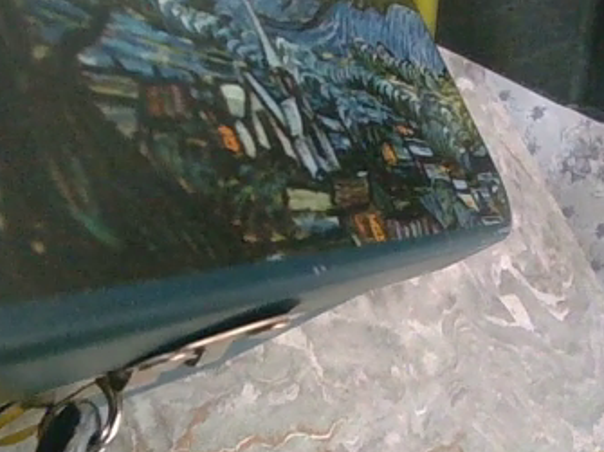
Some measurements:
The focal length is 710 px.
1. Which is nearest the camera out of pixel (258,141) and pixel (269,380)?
Pixel (258,141), I think.
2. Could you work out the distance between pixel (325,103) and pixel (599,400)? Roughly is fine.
They're about 39 cm apart.
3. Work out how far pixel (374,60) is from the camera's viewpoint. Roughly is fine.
I'd say 10 cm.
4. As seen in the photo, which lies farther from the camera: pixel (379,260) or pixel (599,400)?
I'd go with pixel (599,400).
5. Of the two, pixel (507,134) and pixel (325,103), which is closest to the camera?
Closer: pixel (325,103)
